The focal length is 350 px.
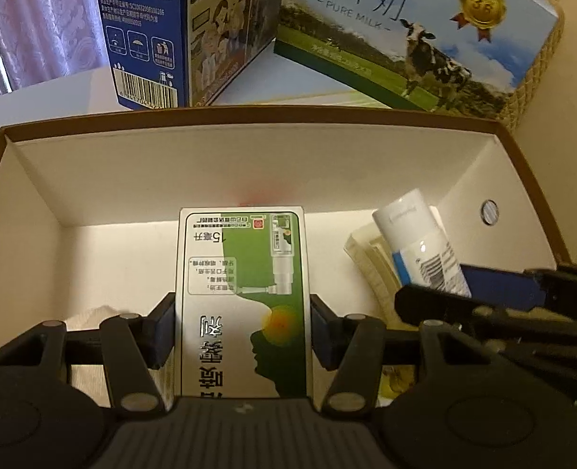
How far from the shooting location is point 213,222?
0.145 meters

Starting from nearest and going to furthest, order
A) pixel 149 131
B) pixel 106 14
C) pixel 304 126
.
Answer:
pixel 149 131, pixel 304 126, pixel 106 14

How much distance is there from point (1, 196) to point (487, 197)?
338mm

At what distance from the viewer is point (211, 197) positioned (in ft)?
0.809

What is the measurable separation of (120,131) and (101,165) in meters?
0.034

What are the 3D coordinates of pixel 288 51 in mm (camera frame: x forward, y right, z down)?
(389, 5, -221)

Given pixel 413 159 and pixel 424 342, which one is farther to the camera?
pixel 413 159

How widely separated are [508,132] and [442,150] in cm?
5.8

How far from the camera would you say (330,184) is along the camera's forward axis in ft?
0.847

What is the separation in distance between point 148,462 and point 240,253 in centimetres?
10.2

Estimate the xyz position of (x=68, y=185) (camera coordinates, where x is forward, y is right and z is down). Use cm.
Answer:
(20.2, -14.6, -3.2)

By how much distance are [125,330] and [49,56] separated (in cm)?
133.9

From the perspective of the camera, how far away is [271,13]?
358 millimetres

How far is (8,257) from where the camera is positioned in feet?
0.508

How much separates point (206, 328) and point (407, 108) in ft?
1.147

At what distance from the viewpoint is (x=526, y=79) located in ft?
1.917

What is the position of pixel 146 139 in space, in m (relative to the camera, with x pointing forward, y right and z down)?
(0.183, -0.079, -0.053)

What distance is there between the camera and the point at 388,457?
0.161ft

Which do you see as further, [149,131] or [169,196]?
[169,196]

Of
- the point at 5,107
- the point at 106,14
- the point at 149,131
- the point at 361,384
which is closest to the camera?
the point at 361,384

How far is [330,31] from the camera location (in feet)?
1.130

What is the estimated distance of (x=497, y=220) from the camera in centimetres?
24.5

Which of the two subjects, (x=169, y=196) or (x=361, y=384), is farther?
(x=169, y=196)
